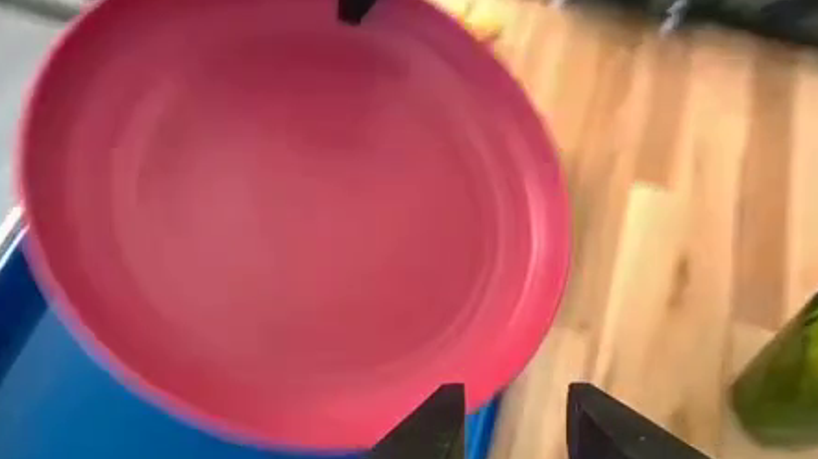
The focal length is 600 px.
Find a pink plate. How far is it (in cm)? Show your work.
Position in the image: (293, 195)
Endpoints: (26, 210), (567, 210)
Size in the image = 567 - 26 = 541 px
Physical size ~ 24.3 cm
Distance = focal length * physical size / size in the image = 600 * 24.3 / 541 = 27.0 cm
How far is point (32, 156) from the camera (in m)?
0.23
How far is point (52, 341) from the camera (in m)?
0.41
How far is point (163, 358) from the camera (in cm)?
23.9
